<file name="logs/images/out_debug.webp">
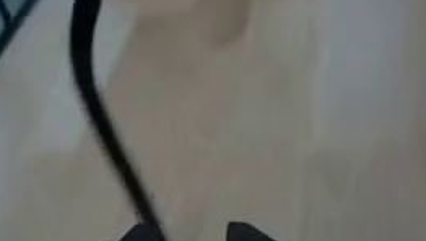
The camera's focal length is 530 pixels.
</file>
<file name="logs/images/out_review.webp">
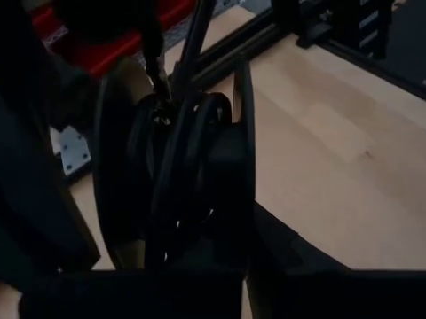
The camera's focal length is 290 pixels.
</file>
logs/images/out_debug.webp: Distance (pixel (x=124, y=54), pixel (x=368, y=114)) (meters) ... 0.167
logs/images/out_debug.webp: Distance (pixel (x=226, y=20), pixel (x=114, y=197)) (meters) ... 0.144
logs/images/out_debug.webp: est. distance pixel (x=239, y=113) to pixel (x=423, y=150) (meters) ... 0.087
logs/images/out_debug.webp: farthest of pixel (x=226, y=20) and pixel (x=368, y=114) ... pixel (x=226, y=20)
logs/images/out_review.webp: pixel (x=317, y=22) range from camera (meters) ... 0.465
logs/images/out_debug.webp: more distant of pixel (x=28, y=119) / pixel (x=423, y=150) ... pixel (x=28, y=119)
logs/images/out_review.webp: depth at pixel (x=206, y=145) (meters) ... 0.085
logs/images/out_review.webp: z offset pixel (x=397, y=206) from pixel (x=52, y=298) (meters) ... 0.239
